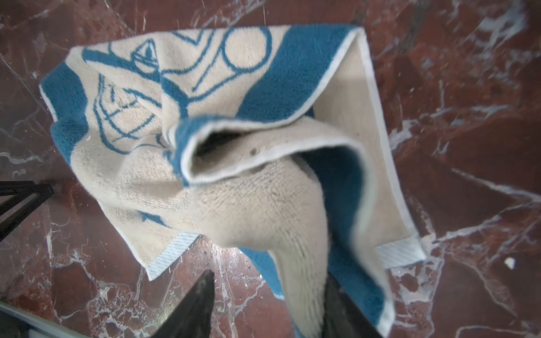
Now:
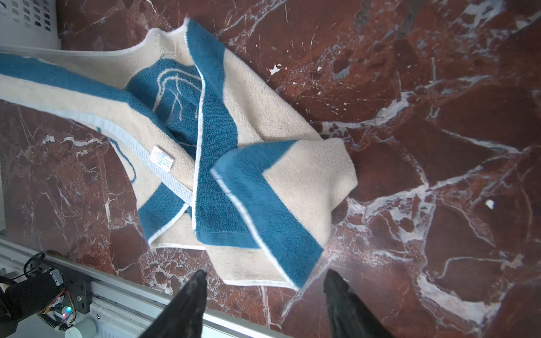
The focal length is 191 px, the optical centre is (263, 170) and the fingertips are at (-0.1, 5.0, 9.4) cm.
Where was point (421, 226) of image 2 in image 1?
[427, 285]
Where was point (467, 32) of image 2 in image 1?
[481, 52]
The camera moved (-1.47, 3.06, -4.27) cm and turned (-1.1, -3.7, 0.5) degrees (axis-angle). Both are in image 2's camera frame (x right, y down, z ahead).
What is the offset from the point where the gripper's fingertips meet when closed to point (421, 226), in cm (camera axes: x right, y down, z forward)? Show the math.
Match in image 1: (427, 285)
Lens distortion: small
With the camera's turn undone = (427, 285) rotated by (1.1, 3.7, -0.5) degrees = (449, 285)
Disparity in y = 285 - 226 = 59 px
Pixels from centre = 285 - 170 = 115 px
Depth = (focal length * move down - pixels from centre * move ahead) / disparity = (191 * 3.06 - 115 * (-4.27)) / 59 = (584.46 - (-491.05)) / 59 = 1075.51 / 59 = 18.2 cm
Right of the camera: about 15.1 cm
Down from the camera: about 5.0 cm
From the fingertips = (right, down, depth) - fingertips = (15.1, 5.0, 18.2) - (-0.1, 5.0, 9.4) = (15.2, 0.0, 8.8) cm
Between the fingers? no
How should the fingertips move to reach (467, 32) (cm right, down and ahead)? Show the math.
Match in image 1: (481, 52)
Lens distortion: small
With the camera's turn undone = (481, 52) rotated by (1.1, 3.7, -0.5) degrees = (514, 35)
Disparity in x = 514 - 467 = 47 px
Pixels from centre = 514 - 263 = 251 px
Depth = (focal length * move right - pixels from centre * move ahead) / disparity = (191 * (-1.47) - 251 * (-4.27)) / 47 = (-280.77 - (-1071.77)) / 47 = 791 / 47 = 16.8 cm
Right of the camera: about 18.0 cm
Down from the camera: about -11.4 cm
From the fingertips = (right, down, depth) - fingertips = (18.0, -11.4, 16.8) - (-0.1, 5.0, 9.4) = (18.1, -16.4, 7.4) cm
Between the fingers? no
